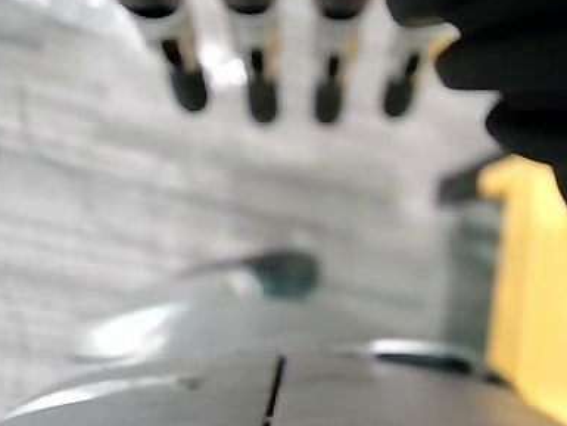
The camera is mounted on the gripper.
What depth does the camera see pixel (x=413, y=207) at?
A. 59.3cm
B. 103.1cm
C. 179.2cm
A.

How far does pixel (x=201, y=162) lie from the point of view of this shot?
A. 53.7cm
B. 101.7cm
A.

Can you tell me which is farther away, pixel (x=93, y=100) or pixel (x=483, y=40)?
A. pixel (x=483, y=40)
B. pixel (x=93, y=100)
B.

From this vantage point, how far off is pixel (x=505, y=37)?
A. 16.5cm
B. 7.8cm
B.

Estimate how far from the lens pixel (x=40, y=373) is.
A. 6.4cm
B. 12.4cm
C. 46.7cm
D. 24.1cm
C.

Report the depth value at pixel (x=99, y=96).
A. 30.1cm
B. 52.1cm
B.

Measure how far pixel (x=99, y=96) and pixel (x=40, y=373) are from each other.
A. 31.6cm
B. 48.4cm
A.

